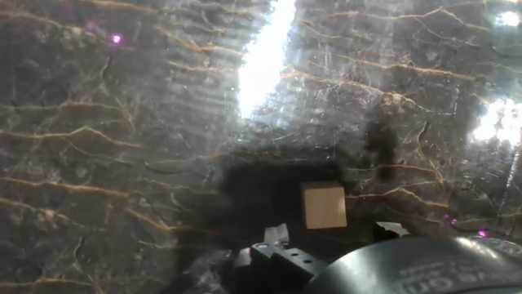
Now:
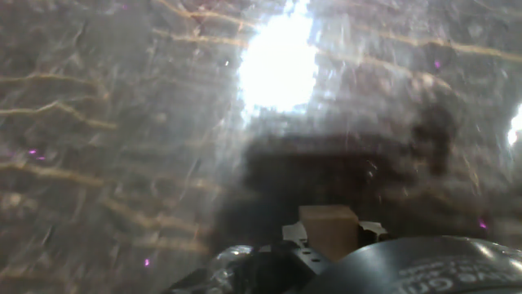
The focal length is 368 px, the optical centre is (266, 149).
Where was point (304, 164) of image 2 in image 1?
[300, 170]
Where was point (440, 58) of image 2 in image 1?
[405, 78]
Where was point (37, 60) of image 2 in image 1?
[69, 90]
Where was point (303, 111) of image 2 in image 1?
[298, 126]
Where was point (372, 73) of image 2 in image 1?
[351, 93]
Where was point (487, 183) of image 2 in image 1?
[449, 181]
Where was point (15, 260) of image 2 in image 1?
[48, 268]
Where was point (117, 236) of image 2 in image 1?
[141, 241]
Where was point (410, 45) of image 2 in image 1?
[381, 68]
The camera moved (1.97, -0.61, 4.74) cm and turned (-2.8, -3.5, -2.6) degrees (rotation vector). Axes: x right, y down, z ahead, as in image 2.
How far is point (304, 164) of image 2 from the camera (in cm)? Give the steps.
In image 1: (300, 170)
Lens distortion: small
Corrected for the turn = (300, 170) rotated by (2.8, 3.5, 2.6) degrees = (322, 154)
Disparity in x = 322 - 304 = 18 px
Pixels from centre = 322 - 266 = 56 px
Depth = (focal length · move right - pixels from centre · move ahead) / disparity = (368 · 1.97 - 56 · 4.74) / 18 = (724.96 - 265.44) / 18 = 459.52 / 18 = 25.5 cm
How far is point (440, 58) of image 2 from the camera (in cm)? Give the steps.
In image 1: (405, 78)
Lens distortion: small
Corrected for the turn = (405, 78) rotated by (2.8, 3.5, 2.6) degrees = (437, 64)
Disparity in y = 64 - 58 = 6 px, too small to triangulate
Estimated depth ≈ 24.1 cm
